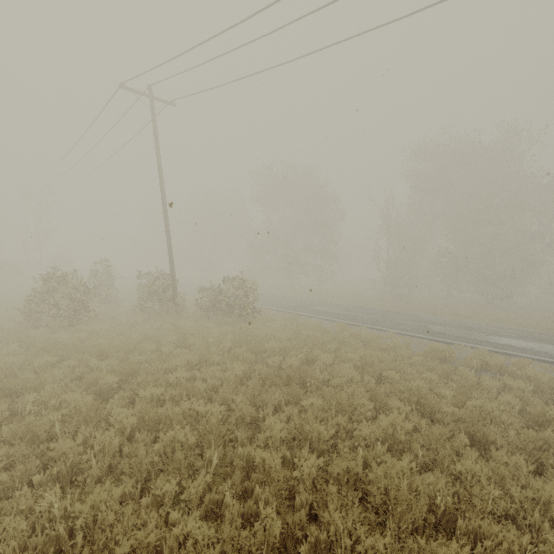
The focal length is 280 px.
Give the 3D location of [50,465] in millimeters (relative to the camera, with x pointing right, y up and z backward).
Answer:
(-3971, -3303, -4859)

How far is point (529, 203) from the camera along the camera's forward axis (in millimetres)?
25344

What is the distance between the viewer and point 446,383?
8.59 m

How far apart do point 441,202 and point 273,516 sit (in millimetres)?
31423

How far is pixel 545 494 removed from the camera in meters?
3.89

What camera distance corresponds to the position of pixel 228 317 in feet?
54.2

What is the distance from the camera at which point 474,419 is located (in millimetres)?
5996

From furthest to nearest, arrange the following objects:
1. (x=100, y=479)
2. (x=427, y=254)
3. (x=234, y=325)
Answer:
(x=427, y=254) → (x=234, y=325) → (x=100, y=479)

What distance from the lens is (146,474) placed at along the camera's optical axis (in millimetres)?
4625

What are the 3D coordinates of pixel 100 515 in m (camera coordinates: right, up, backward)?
(-2.25, -3.05, -3.54)

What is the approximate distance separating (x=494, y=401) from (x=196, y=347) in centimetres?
934

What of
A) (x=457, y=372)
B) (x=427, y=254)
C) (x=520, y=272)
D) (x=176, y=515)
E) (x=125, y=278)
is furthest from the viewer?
(x=125, y=278)

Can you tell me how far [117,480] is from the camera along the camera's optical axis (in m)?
4.59

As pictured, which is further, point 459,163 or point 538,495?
point 459,163

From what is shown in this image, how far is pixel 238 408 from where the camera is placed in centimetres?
602

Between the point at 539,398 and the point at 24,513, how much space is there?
1170 cm

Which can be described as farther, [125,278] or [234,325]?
[125,278]

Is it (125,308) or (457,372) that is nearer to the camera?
(457,372)

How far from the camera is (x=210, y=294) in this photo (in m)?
16.2

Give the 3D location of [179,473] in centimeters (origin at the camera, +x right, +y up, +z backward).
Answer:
(-157, -317, -446)
